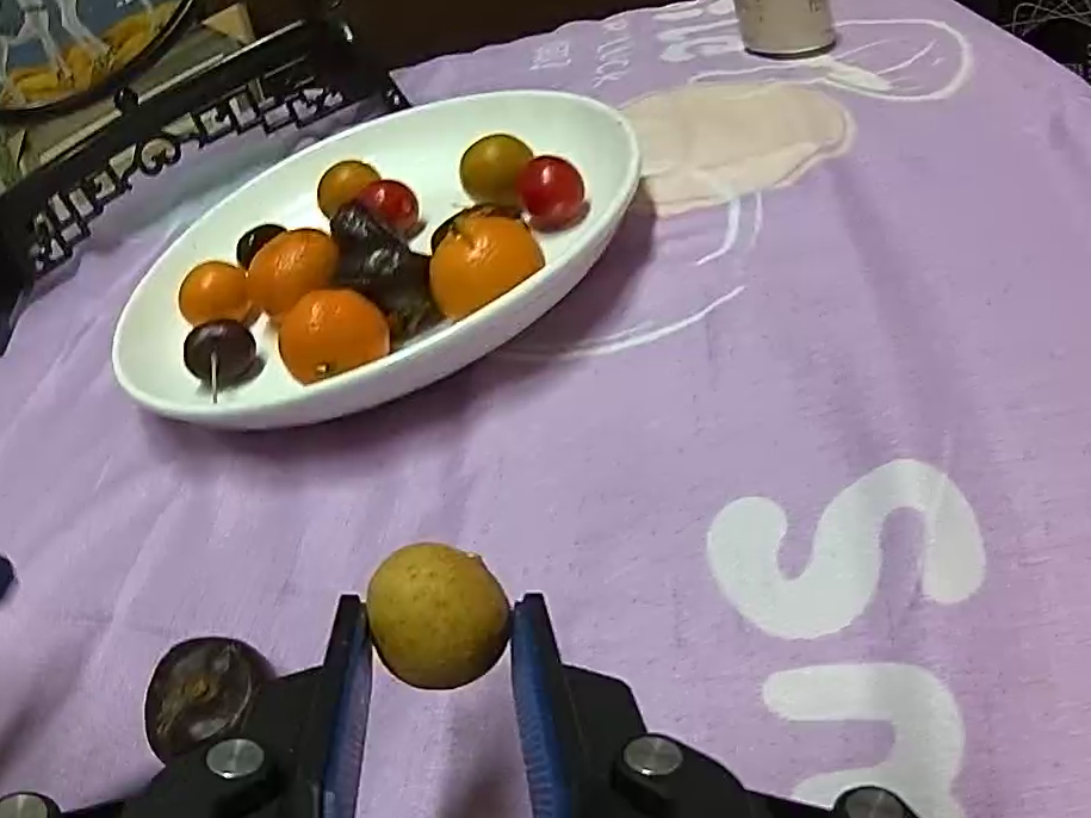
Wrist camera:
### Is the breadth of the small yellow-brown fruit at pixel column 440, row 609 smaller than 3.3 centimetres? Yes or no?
Yes.

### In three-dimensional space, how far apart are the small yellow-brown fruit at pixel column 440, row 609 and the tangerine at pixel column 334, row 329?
15.5 centimetres.

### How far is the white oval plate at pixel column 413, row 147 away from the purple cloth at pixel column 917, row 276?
28.6 centimetres.

